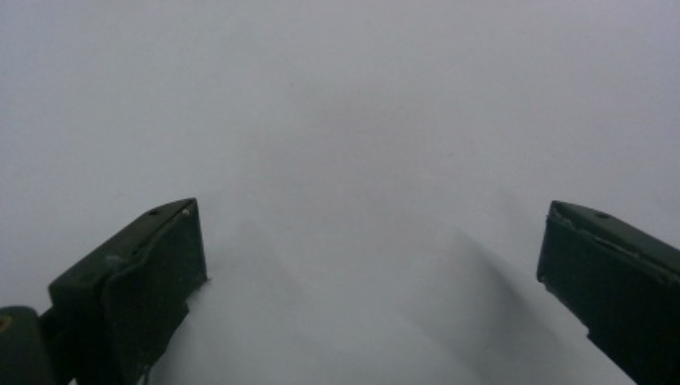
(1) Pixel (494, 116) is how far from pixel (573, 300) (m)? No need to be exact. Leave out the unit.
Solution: 0.09
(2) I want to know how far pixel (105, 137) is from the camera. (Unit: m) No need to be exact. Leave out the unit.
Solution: 0.12
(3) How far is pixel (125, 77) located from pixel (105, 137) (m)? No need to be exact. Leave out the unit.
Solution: 0.03
